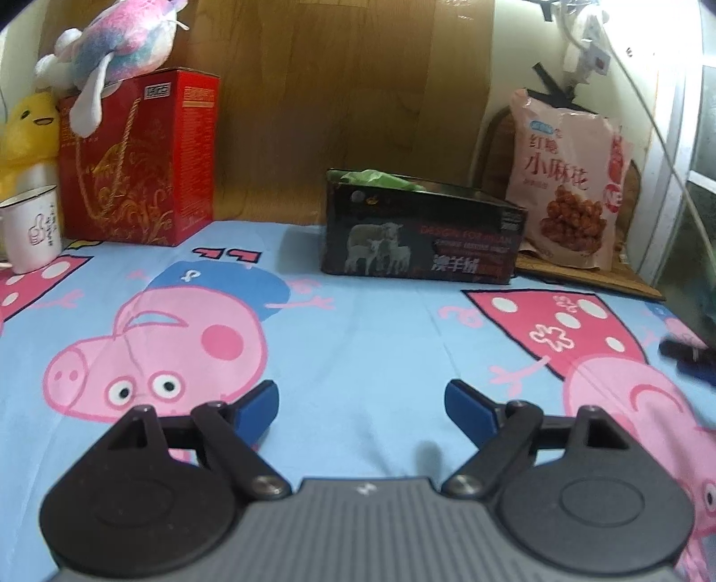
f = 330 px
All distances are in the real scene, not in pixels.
Please estimate how far pixel column 508, row 428 lies from pixel column 156, row 330. Answer in a sentence.
=> A straight line from pixel column 508, row 428 to pixel column 156, row 330 would be 213 mm long.
Please estimate how far pixel column 398, row 234 lies from pixel column 539, row 91. Answer in a sentence.
=> A straight line from pixel column 398, row 234 to pixel column 539, row 91 would be 367 mm long.
Please estimate how far pixel column 258, row 372 lies from pixel column 372, row 357. Answer in a sentence.
=> A straight line from pixel column 258, row 372 to pixel column 372, row 357 would be 69 mm long.
Okay, pixel column 508, row 428 versus pixel column 156, row 330: which one's closer to the camera? Answer in a sentence.
=> Pixel column 508, row 428 and pixel column 156, row 330 differ in depth, and the closer of them is pixel column 508, row 428.
From this vantage point, how far off is pixel column 398, row 234? Answer in a sentence.
=> Pixel column 398, row 234 sits 286 mm from the camera.
depth of pixel column 129, row 137
Answer in a sentence.
=> From the viewpoint of this photo, pixel column 129, row 137 is 250 mm away.
Which of pixel column 539, row 91 and pixel column 372, row 357 is at the front, depth-wise? Answer in a sentence.
=> Out of pixel column 539, row 91 and pixel column 372, row 357, closest to the camera is pixel column 372, row 357.
distance camera pixel column 258, row 372
Answer in a sentence.
=> The range from the camera to pixel column 258, row 372 is 179 mm.
